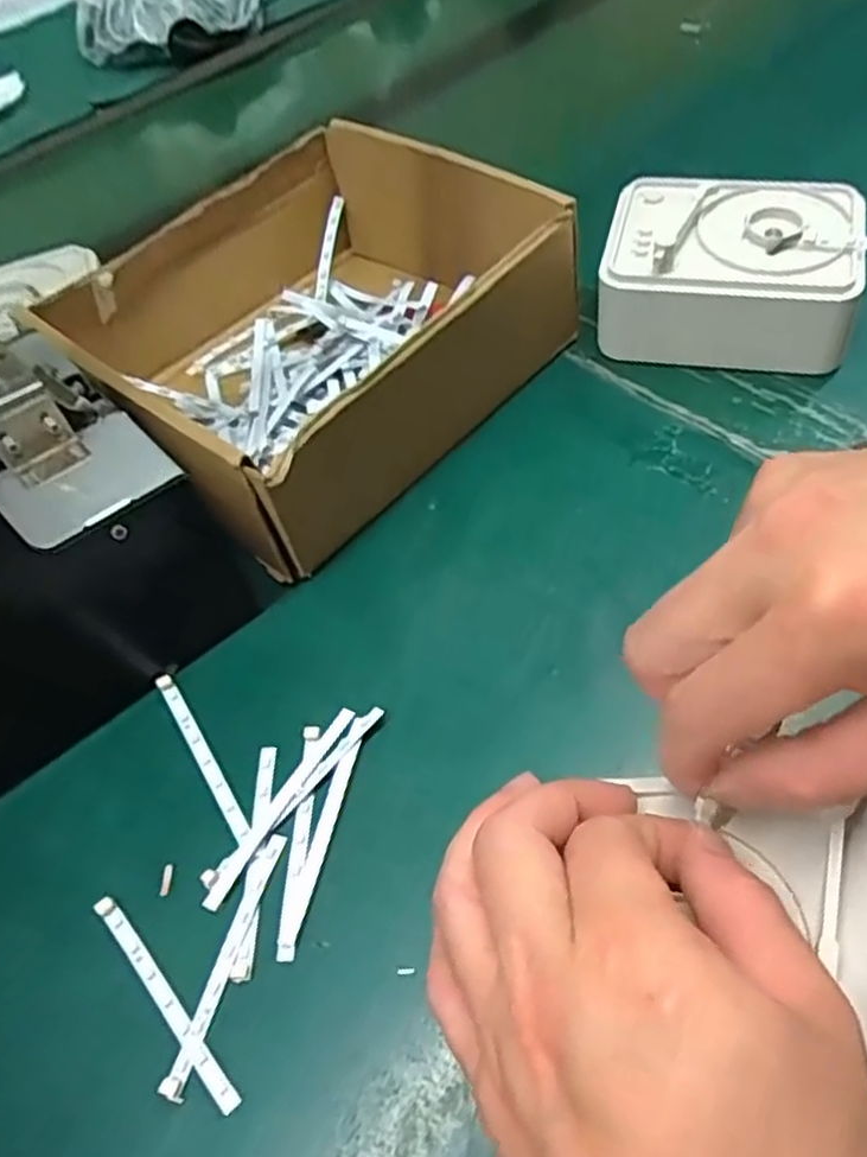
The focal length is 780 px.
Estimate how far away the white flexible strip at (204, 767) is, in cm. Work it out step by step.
Edges: (162, 675), (243, 836)
Real span: about 7.1 cm
Span in pixels = sqrt((243 - 162)^2 + (836 - 675)^2) = 180 px
Distance = focal length * real span / span in pixels = 780 * 7.1 / 180 = 30.8 cm
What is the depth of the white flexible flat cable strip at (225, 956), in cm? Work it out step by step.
Edges: (276, 834), (168, 1100)
Real span: about 9.8 cm
Span in pixels = sqrt((276 - 168)^2 + (1100 - 834)^2) = 287 px
Distance = focal length * real span / span in pixels = 780 * 9.8 / 287 = 26.6 cm
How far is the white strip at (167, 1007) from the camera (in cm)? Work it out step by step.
Edges: (101, 899), (234, 1111)
Real span: about 8.4 cm
Span in pixels = sqrt((234 - 101)^2 + (1111 - 899)^2) = 250 px
Distance = focal length * real span / span in pixels = 780 * 8.4 / 250 = 26.2 cm
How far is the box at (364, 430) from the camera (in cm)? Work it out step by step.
Edges: (216, 515), (572, 198)
Real span: about 23.5 cm
Span in pixels = sqrt((572 - 216)^2 + (515 - 198)^2) = 477 px
Distance = focal length * real span / span in pixels = 780 * 23.5 / 477 = 38.4 cm
